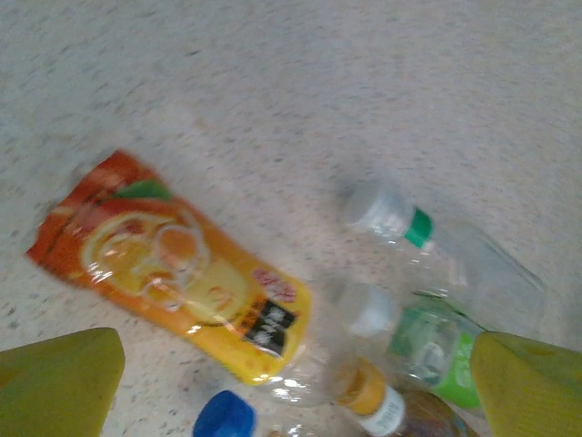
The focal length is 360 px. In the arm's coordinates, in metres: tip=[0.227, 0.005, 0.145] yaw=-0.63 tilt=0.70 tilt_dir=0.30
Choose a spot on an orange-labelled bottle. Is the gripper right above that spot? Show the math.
Orange-labelled bottle: pixel (182, 273)
Spot straight below the gripper: (220, 303)
Error right in the picture ~ -0.016 m
Error up in the picture ~ 0.014 m
Picture right, in the arm's axes = (cos(yaw), sin(yaw)) = (cos(-0.63), sin(-0.63)) = (0.808, -0.589)
Picture up, in the arm's axes = (-sin(yaw), cos(yaw)) = (0.589, 0.808)
Move = error right * picture right + error up * picture up = -0.016 * (0.808, -0.589) + 0.014 * (0.589, 0.808) = (-0.005, 0.021) m
New position = tip + move = (0.227, 0.005) + (-0.005, 0.021) = (0.222, 0.026) m
Distance to move = sqrt((-0.005)**2 + 0.021**2) = 0.022 m
Lined up (within 0.02 m)? 0.022 >= 0.02, so no
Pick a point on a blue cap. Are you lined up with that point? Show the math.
Blue cap: pixel (223, 417)
Spot straight below the gripper: (220, 303)
Error right in the picture ~ 0.008 m
Error up in the picture ~ -0.062 m
Picture right, in the arm's axes = (cos(yaw), sin(yaw)) = (cos(-0.63), sin(-0.63)) = (0.808, -0.589)
Picture up, in the arm's axes = (-sin(yaw), cos(yaw)) = (0.589, 0.808)
Move = error right * picture right + error up * picture up = 0.008 * (0.808, -0.589) + (-0.062) * (0.589, 0.808) = (-0.030, -0.055) m
New position = tip + move = (0.227, 0.005) + (-0.030, -0.055) = (0.197, -0.050) m
Distance to move = sqrt((-0.030)**2 + (-0.055)**2) = 0.063 m
Lined up (within 0.02 m)? 0.063 >= 0.02, so no
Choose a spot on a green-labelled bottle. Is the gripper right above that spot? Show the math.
Green-labelled bottle: pixel (436, 341)
Spot straight below the gripper: (220, 303)
Error right in the picture ~ 0.145 m
Error up in the picture ~ -0.036 m
Picture right, in the arm's axes = (cos(yaw), sin(yaw)) = (cos(-0.63), sin(-0.63)) = (0.808, -0.589)
Picture up, in the arm's axes = (-sin(yaw), cos(yaw)) = (0.589, 0.808)
Move = error right * picture right + error up * picture up = 0.145 * (0.808, -0.589) + (-0.036) * (0.589, 0.808) = (0.096, -0.114) m
New position = tip + move = (0.227, 0.005) + (0.096, -0.114) = (0.323, -0.109) m
Distance to move = sqrt(0.096**2 + (-0.114)**2) = 0.149 m
Lined up (within 0.02 m)? 0.149 >= 0.02, so no
